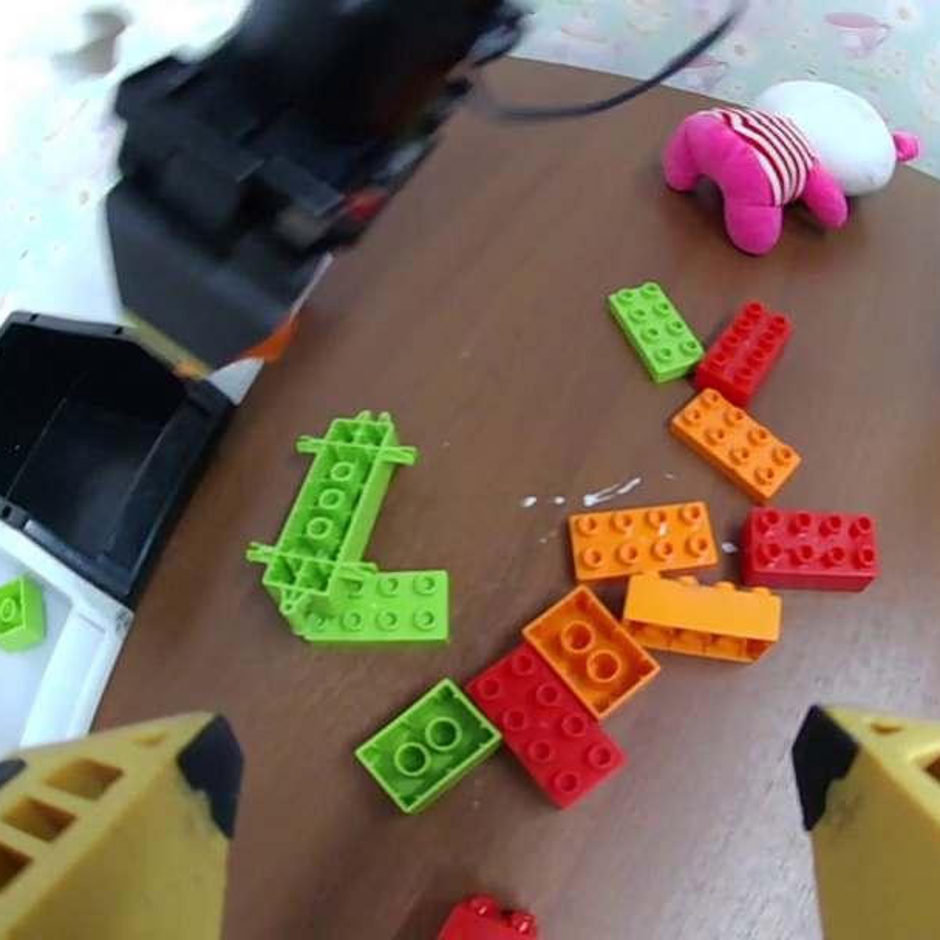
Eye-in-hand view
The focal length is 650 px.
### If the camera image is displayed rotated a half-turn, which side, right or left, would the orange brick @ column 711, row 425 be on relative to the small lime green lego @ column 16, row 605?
left

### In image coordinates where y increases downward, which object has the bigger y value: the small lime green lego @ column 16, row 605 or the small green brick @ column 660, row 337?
the small lime green lego

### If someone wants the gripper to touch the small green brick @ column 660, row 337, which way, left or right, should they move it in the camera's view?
right

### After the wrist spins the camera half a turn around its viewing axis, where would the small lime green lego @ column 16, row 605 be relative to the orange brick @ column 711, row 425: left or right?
right

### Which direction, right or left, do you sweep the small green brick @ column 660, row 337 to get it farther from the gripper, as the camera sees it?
right

